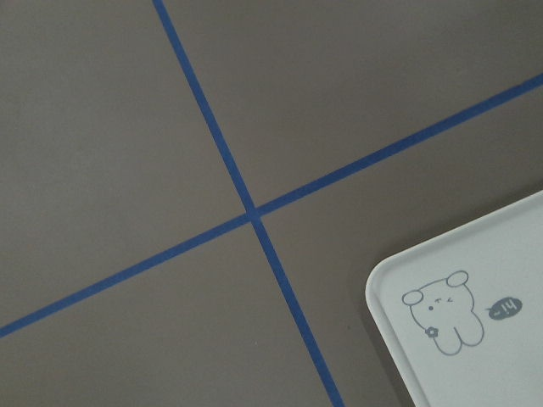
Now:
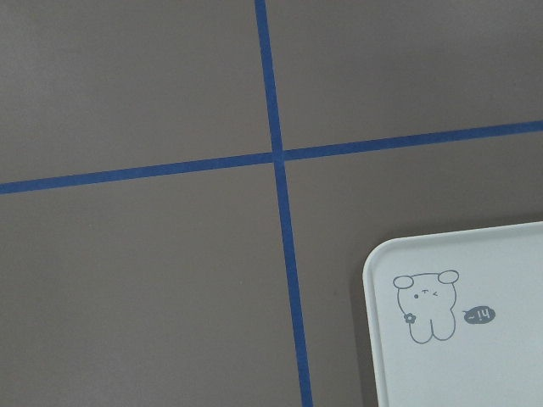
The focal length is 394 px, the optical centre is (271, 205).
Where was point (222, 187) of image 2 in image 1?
[212, 259]
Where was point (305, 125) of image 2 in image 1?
[268, 178]
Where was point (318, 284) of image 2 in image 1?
[329, 324]
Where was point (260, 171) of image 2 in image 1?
[241, 234]
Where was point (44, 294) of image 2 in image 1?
out of view
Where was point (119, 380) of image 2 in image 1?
out of view
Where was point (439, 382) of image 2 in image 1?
[485, 391]
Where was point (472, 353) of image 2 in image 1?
[510, 350]
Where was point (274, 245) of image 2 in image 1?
[276, 299]
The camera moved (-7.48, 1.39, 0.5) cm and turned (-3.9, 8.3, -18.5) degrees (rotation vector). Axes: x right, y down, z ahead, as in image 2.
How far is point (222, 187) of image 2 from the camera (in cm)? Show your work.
In image 1: (212, 259)
Lens distortion: small
Corrected for the turn = (212, 259) rotated by (3.9, -8.3, 18.5) degrees = (143, 202)
Shift in x = 143 − 222 = -79 px
Pixels from centre = 143 − 271 = -128 px
Depth = (focal length × move right − pixels from centre × move ahead) / shift = (394 × (-7.48) − (-128) × 0.5) / (-79) = (-2947.12 − (-64)) / (-79) = -2883.12 / (-79) = 36.5 cm
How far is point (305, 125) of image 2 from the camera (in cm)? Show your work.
In image 1: (268, 178)
Lens distortion: small
Corrected for the turn = (268, 178) rotated by (3.9, -8.3, 18.5) degrees = (225, 142)
Shift in x = 225 − 305 = -80 px
Pixels from centre = 225 − 271 = -46 px
Depth = (focal length × move right − pixels from centre × move ahead) / shift = (394 × (-7.48) − (-46) × 0.5) / (-80) = (-2947.12 − (-23)) / (-80) = -2924.12 / (-80) = 36.6 cm
